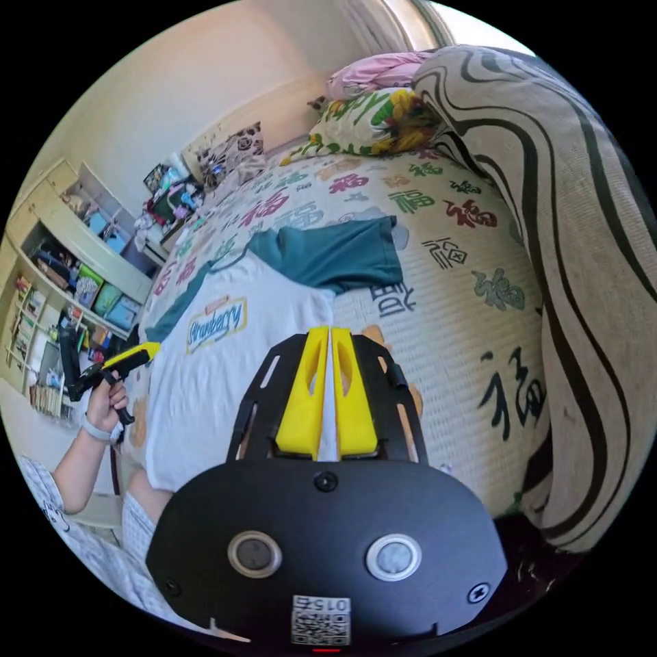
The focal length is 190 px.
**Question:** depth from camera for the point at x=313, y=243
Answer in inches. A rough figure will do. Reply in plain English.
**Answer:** Approximately 16 in.

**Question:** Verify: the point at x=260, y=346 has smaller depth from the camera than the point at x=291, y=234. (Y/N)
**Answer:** Y.

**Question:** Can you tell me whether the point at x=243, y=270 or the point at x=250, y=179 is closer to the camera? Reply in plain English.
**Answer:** The point at x=243, y=270.

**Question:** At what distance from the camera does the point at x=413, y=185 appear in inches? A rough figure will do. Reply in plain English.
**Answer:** Close to 16 in.

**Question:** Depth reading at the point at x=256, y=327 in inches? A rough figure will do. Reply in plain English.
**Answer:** That's 15 in.

